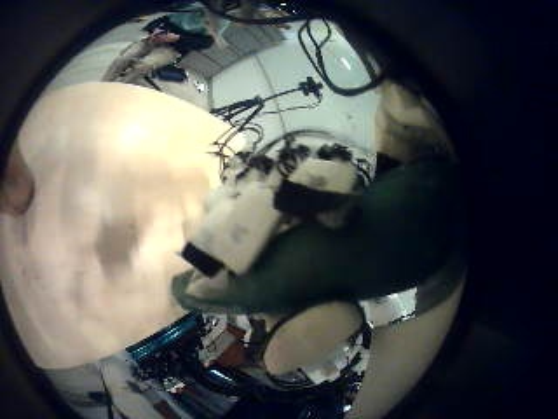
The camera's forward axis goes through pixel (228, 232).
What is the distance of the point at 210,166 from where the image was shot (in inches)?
19.53

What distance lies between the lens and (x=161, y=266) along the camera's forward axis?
1.100ft

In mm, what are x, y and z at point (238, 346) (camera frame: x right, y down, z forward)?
(106, 1510, 1369)

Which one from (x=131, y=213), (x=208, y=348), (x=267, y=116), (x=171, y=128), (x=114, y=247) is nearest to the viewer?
(x=114, y=247)

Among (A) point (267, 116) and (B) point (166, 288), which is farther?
(A) point (267, 116)

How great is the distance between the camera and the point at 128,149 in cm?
24.4

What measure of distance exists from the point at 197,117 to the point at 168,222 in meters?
0.465

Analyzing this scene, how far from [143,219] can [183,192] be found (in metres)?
0.157

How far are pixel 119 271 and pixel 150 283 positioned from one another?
9.2 cm

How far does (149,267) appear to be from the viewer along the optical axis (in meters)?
0.306

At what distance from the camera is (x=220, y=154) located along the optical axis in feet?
1.794

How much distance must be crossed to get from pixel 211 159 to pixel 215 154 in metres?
0.041

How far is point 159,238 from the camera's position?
0.334m

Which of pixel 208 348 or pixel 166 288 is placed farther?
pixel 208 348

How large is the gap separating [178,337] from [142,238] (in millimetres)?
410

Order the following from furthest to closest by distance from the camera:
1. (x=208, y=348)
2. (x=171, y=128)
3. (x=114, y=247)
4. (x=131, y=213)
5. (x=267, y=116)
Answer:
1. (x=208, y=348)
2. (x=267, y=116)
3. (x=171, y=128)
4. (x=131, y=213)
5. (x=114, y=247)

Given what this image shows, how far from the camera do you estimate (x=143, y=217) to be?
0.299 metres

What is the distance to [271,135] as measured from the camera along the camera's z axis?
1002 mm

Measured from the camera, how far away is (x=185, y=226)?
40.6 centimetres

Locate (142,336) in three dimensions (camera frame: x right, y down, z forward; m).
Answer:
(-0.249, 0.294, 0.258)

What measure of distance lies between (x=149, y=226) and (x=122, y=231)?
7.0cm

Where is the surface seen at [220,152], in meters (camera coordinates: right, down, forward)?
(-0.044, -0.371, 0.548)

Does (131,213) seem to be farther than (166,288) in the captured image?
No
